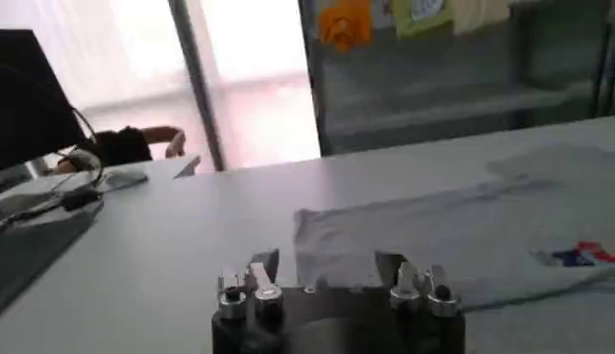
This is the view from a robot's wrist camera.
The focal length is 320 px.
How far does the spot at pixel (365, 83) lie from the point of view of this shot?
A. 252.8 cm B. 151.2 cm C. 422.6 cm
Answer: B
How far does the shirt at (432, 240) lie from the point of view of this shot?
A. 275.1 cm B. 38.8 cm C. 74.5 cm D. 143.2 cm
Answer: B
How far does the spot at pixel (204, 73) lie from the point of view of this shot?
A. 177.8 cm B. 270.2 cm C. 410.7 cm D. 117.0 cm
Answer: A
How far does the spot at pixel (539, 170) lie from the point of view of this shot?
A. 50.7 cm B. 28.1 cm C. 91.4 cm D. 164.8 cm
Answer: A
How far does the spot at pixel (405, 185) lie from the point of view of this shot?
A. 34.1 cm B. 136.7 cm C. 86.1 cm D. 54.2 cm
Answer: D
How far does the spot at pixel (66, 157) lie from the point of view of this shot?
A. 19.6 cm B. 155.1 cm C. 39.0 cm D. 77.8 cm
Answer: B
